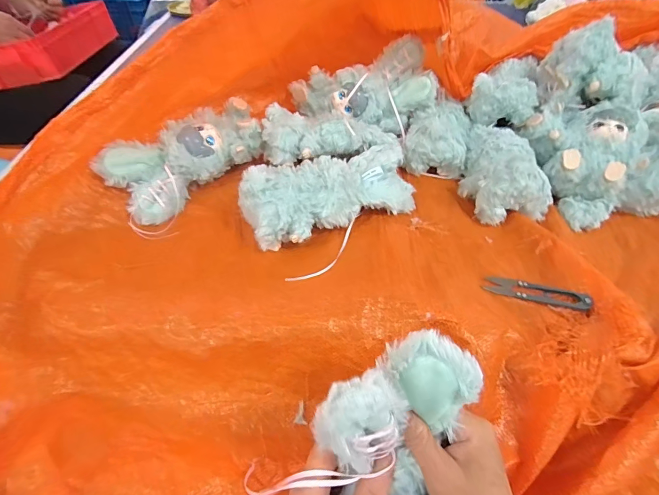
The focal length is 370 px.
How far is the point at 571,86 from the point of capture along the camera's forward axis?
1.687ft

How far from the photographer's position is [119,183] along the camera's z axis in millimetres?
462

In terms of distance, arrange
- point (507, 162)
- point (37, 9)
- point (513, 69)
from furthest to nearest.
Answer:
1. point (37, 9)
2. point (513, 69)
3. point (507, 162)

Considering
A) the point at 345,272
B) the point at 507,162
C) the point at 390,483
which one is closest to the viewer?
the point at 390,483

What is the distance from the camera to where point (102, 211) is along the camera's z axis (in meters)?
0.454

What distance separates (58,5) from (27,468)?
125.2 centimetres

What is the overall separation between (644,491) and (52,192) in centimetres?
76.1

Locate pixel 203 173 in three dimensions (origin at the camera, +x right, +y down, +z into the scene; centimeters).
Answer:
(-16.8, -9.8, 49.5)

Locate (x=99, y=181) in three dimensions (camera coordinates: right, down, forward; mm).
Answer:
(-286, -81, 461)

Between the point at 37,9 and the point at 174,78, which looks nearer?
the point at 174,78

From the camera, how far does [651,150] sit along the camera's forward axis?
0.486 meters

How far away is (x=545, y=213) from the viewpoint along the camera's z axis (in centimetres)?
48.1

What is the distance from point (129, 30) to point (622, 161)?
61.62 inches

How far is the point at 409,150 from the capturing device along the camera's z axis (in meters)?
0.541

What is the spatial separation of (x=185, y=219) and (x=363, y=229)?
0.747 feet

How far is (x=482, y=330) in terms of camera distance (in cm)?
36.2

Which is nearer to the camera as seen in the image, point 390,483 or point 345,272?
point 390,483

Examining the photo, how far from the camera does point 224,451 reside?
1.130 feet

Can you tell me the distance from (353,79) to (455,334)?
409 millimetres

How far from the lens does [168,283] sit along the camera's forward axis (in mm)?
402

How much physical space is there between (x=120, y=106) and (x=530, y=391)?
0.536 metres

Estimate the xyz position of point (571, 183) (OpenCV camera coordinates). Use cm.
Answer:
(31.7, -8.4, 48.6)

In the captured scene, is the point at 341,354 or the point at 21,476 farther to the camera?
the point at 341,354
